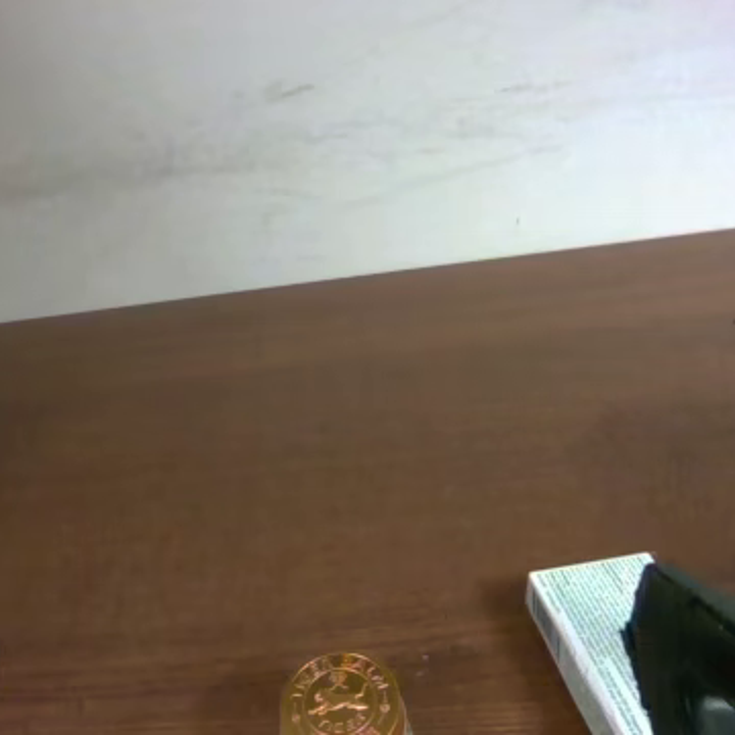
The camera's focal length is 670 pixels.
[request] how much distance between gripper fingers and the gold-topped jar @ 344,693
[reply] 131mm
